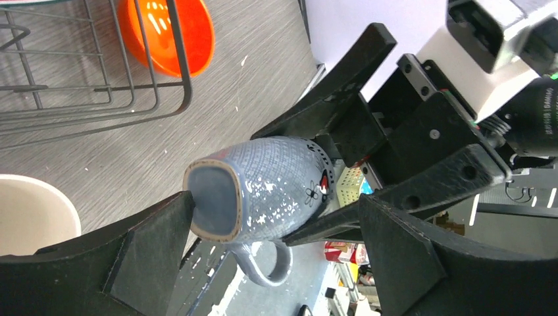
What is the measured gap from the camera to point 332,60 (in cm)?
78.0

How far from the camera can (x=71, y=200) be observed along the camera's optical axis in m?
0.271

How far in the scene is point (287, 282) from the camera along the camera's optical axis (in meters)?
0.626

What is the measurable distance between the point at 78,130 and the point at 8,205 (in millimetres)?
85

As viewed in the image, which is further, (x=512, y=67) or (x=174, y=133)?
(x=174, y=133)

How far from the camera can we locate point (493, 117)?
0.199 metres

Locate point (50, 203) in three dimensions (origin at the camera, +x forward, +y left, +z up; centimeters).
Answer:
(18.3, 14.9, -2.9)

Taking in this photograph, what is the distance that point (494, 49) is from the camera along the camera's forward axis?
0.459 ft

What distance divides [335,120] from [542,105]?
0.134 meters

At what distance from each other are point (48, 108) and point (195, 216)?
7.53 inches

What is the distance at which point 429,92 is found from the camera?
0.177 meters

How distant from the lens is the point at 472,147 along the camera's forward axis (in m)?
0.146

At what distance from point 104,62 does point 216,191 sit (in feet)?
0.804

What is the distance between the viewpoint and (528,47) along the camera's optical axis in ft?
0.433

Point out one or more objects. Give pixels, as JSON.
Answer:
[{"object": "orange-red bowl", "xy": [168, 33]}]

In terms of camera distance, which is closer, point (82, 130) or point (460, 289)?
point (460, 289)

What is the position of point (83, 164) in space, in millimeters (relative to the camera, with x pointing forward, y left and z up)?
(281, 195, -6)
